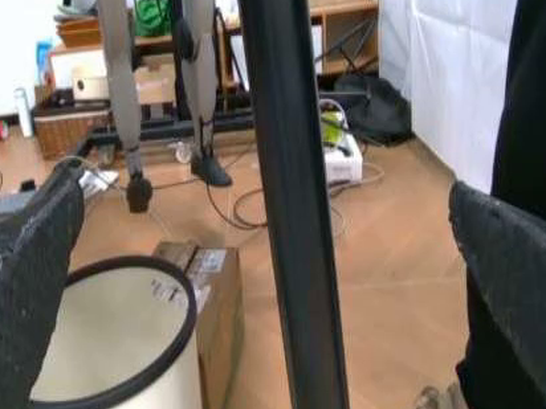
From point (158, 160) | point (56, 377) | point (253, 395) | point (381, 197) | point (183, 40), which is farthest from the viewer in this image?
point (158, 160)

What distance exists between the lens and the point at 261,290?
124.1 cm

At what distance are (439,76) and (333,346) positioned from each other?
141.9cm

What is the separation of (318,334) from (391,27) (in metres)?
1.948

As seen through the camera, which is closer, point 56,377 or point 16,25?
point 56,377

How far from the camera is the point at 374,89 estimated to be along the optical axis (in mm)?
2138

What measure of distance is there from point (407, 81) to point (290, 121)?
188.6 centimetres

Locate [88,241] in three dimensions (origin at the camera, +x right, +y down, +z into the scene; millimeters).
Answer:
(-668, 101, 1486)

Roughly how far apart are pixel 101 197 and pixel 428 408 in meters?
1.422

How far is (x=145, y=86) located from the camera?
2048 millimetres

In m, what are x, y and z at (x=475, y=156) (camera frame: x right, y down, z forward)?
(0.619, -0.112, 1.395)

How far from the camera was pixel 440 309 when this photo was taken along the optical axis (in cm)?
114.9

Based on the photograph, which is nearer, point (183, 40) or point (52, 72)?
point (183, 40)

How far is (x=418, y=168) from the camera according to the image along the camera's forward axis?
1.768m

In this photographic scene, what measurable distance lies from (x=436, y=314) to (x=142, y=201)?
843mm

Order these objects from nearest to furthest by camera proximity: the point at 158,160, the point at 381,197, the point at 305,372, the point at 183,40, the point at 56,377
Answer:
the point at 305,372 → the point at 56,377 → the point at 183,40 → the point at 381,197 → the point at 158,160

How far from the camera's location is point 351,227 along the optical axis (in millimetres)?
1476

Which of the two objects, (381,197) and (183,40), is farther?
(381,197)

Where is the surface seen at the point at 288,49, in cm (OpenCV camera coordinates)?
(0.9, -7.4, 27.4)

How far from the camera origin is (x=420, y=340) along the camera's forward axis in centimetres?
106.7

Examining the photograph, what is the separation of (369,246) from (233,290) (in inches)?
21.44

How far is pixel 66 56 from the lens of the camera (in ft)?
7.292

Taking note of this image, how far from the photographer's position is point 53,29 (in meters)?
2.464
